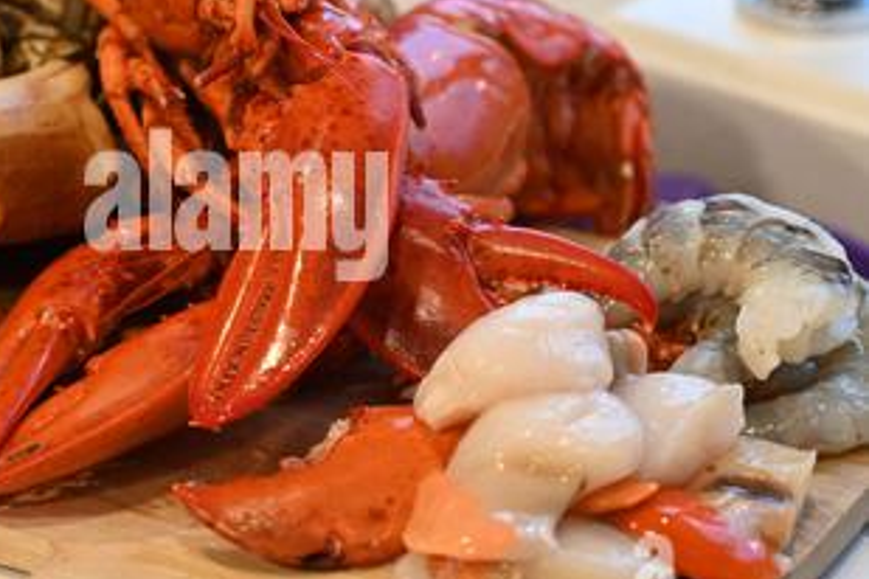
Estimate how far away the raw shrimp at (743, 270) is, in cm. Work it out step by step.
Opposite edges: (656, 208), (843, 346)
True size: about 7.3 cm
Apparent size = sqrt((843 - 656)^2 + (346 - 208)^2) = 232 px
Focal length: about 3330 px
Distance = focal length * true size / apparent size = 3330 * 7.3 / 232 = 104.8 cm
